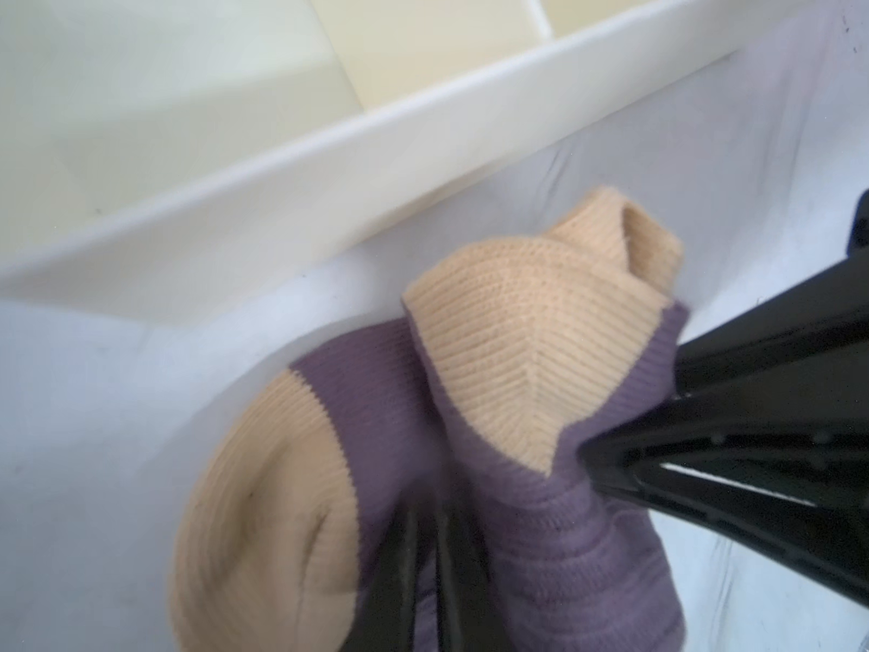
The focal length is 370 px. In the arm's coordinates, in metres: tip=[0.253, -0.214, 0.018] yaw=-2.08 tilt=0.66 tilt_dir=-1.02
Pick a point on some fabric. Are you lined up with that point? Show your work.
Fabric: at (561, 304)
Where the gripper would land if lowered straight down: (425, 529)
Error right in the picture ~ 0.015 m
Error up in the picture ~ 0.051 m
Picture right, in the arm's axes = (cos(yaw), sin(yaw)) = (cos(-2.08), sin(-2.08)) = (-0.487, -0.873)
Picture up, in the arm's axes = (-sin(yaw), cos(yaw)) = (0.873, -0.487)
Move = error right * picture right + error up * picture up = 0.015 * (-0.487, -0.873) + 0.051 * (0.873, -0.487) = (0.037, -0.038) m
Goal = tip + move = (0.253, -0.214) + (0.037, -0.038) = (0.290, -0.252) m
Distance to move = sqrt(0.037**2 + (-0.038)**2) = 0.053 m
Lined up (within 0.02 m)? 0.053 >= 0.02, so no
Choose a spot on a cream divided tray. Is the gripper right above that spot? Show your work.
Cream divided tray: at (156, 150)
Where the gripper would land if lowered straight down: (425, 529)
Error right in the picture ~ -0.066 m
Error up in the picture ~ 0.087 m
Picture right, in the arm's axes = (cos(yaw), sin(yaw)) = (cos(-2.08), sin(-2.08)) = (-0.487, -0.873)
Picture up, in the arm's axes = (-sin(yaw), cos(yaw)) = (0.873, -0.487)
Move = error right * picture right + error up * picture up = -0.066 * (-0.487, -0.873) + 0.087 * (0.873, -0.487) = (0.108, 0.015) m
Goal = tip + move = (0.253, -0.214) + (0.108, 0.015) = (0.361, -0.199) m
Distance to move = sqrt(0.108**2 + 0.015**2) = 0.109 m
Lined up (within 0.02 m)? 0.109 >= 0.02, so no
